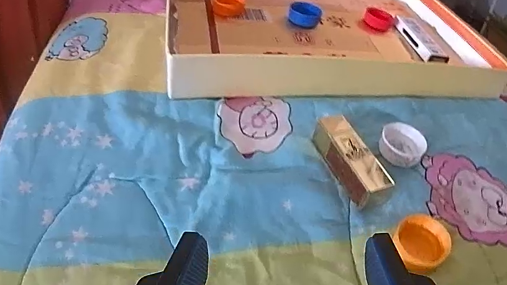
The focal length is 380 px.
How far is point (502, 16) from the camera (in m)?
1.427
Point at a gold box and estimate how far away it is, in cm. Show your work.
Position in the image: (366, 182)
Edges: (331, 172), (367, 146)
Apparent span = √((367 − 331)² + (172 − 146)²) = 44 px
Actual span ≈ 2.5 cm
Depth = focal length × actual span / apparent span = 380 × 2.5 / 44 = 21.6 cm
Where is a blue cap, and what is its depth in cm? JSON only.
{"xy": [304, 14], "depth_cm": 35.2}
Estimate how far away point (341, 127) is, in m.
0.228
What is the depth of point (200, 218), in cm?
18.3
